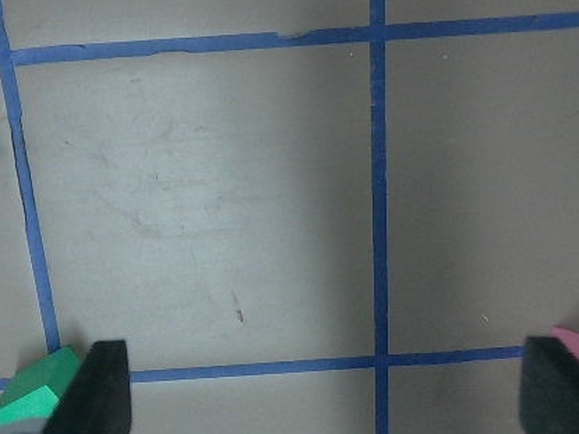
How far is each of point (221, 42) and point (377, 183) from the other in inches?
5.52

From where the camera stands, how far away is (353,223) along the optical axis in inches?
17.90

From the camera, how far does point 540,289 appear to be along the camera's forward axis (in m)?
0.48

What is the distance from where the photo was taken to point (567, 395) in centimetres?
12.3

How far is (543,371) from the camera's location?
0.13m

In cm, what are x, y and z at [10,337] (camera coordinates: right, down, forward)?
(-20.3, 8.7, 47.3)

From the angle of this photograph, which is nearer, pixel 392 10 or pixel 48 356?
pixel 392 10

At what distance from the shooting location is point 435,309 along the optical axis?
18.82 inches

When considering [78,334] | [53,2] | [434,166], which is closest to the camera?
[53,2]

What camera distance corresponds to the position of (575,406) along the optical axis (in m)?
0.12

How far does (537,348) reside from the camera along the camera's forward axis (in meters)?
0.14

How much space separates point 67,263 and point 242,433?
0.19 meters

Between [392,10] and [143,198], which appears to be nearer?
[392,10]

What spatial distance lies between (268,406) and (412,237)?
0.17m

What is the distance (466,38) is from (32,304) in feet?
1.15

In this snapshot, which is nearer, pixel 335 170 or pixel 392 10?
pixel 392 10

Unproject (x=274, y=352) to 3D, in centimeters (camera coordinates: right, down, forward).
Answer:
(-1.1, 9.9, 48.5)

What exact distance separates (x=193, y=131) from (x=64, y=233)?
0.12 m

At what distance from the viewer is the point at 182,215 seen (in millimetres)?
448

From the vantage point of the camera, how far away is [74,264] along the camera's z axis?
0.46 metres

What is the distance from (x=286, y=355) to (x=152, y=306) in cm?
10.4

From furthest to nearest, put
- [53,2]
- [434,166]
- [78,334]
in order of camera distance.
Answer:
[78,334]
[434,166]
[53,2]

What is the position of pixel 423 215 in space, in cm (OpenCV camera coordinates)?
(9.3, -0.1, 45.4)
